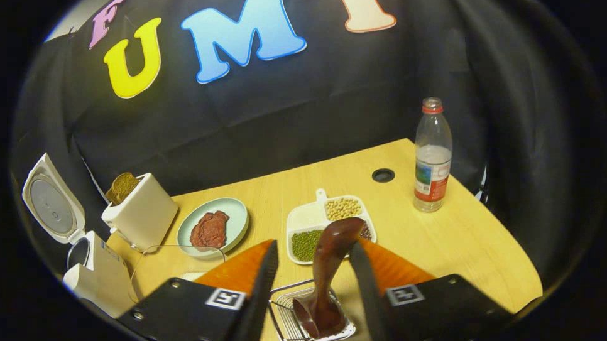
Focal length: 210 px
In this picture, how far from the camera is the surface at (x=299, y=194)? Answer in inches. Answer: That's 18.0 in.
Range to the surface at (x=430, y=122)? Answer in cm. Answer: Approximately 22.2 cm.
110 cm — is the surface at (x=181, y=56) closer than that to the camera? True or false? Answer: True
